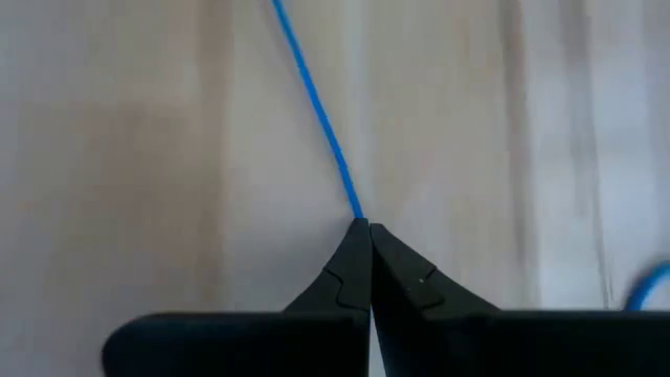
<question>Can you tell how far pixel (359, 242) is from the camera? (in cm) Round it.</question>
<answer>9 centimetres</answer>
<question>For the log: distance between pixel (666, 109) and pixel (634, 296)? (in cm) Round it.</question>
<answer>9 centimetres</answer>
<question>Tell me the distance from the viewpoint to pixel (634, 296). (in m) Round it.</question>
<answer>0.15 metres</answer>
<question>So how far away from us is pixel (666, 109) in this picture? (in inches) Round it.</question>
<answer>6 inches</answer>
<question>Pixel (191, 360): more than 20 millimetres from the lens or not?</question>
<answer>yep</answer>
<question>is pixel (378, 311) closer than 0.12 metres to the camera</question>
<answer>yep</answer>
